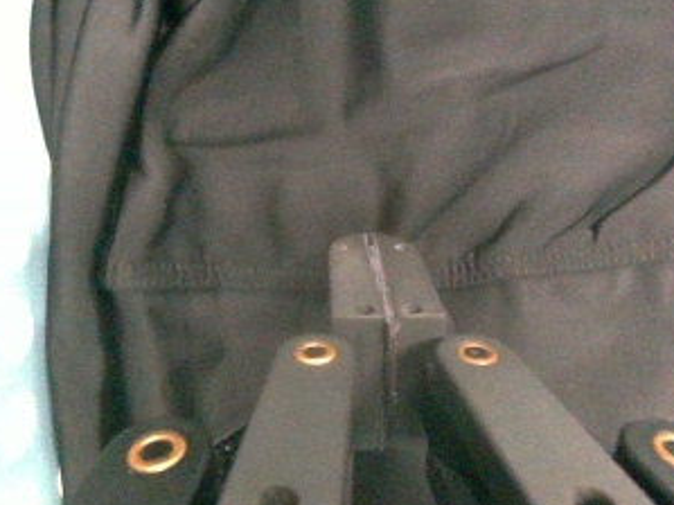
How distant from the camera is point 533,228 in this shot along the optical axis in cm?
14.3

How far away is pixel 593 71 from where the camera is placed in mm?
135

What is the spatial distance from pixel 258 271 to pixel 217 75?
56 millimetres

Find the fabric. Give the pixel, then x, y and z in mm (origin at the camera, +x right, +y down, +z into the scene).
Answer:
(472, 120), at (37, -36, 133)

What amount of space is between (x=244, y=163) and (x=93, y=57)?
45mm

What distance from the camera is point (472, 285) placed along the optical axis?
0.482ft

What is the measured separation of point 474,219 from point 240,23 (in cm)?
8.6

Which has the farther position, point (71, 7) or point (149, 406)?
point (149, 406)

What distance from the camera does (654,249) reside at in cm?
14.9

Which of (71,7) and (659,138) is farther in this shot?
(659,138)

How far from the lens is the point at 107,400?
0.439ft

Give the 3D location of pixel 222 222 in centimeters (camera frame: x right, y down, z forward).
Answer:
(-3.3, -0.9, 13.8)

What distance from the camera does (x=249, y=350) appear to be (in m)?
0.144

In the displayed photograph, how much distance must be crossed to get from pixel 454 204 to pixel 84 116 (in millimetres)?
103

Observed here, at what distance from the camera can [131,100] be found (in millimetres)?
125

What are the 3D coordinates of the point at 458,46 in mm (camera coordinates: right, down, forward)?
(31, -53, 126)

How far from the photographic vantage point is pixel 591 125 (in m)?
0.138
